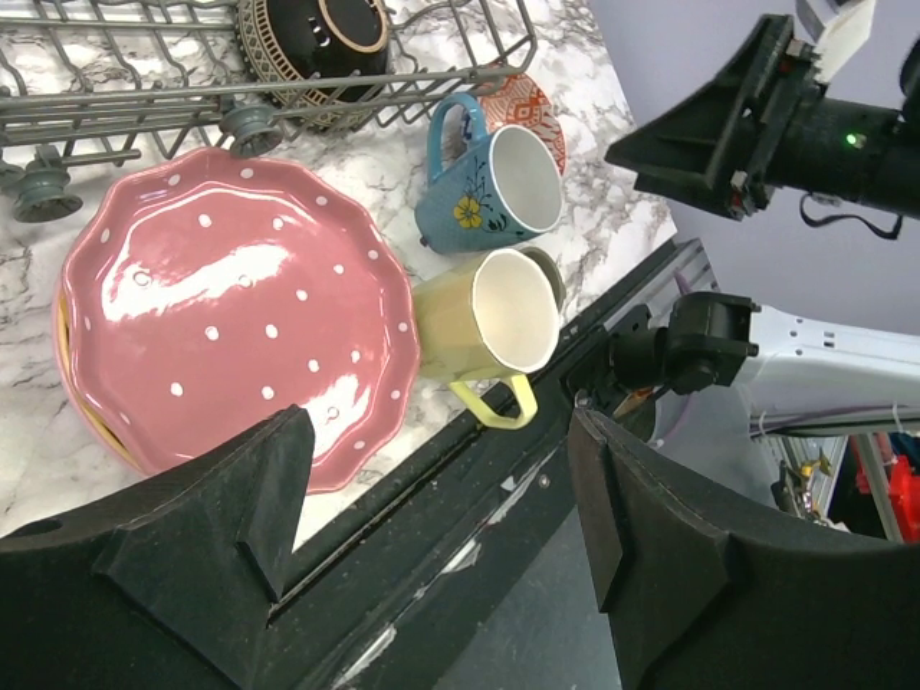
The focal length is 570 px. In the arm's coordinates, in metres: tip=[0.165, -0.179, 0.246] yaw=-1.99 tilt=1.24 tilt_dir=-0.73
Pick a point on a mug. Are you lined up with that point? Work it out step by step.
Mug: pixel (477, 309)
Going straight down, the gripper lands at: (179, 461)
Gap right in the picture ≈ 0.147 m
Gap up in the picture ≈ 0.100 m
Picture right, in the arm's axes = (cos(yaw), sin(yaw)) = (cos(-1.99), sin(-1.99)) = (-0.407, -0.913)
Picture up, in the arm's axes = (-sin(yaw), cos(yaw)) = (0.913, -0.407)
Move = gap right × picture right + gap up × picture up = 0.147 × (-0.407, -0.913) + 0.100 × (0.913, -0.407) = (0.031, -0.175) m
Target = tip + move = (0.165, -0.179) + (0.031, -0.175) = (0.196, -0.354) m
Distance to move = √(0.031² + (-0.175)²) = 0.178 m
Lined up (within 0.02 m)? 0.178 ≥ 0.02, so no
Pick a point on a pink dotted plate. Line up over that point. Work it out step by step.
Pink dotted plate: pixel (235, 291)
Going straight down, the gripper lands at: (179, 461)
Gap right in the picture ≈ 0.004 m
Gap up in the picture ≈ 0.091 m
Picture right, in the arm's axes = (cos(yaw), sin(yaw)) = (cos(-1.99), sin(-1.99)) = (-0.407, -0.913)
Picture up, in the arm's axes = (-sin(yaw), cos(yaw)) = (0.913, -0.407)
Move = gap right × picture right + gap up × picture up = 0.004 × (-0.407, -0.913) + 0.091 × (0.913, -0.407) = (0.081, -0.041) m
Target = tip + move = (0.165, -0.179) + (0.081, -0.041) = (0.246, -0.220) m
Distance to move = √(0.081² + (-0.041)²) = 0.091 m
Lined up before moving (within 0.02 m)? 0.091 ≥ 0.02, so no
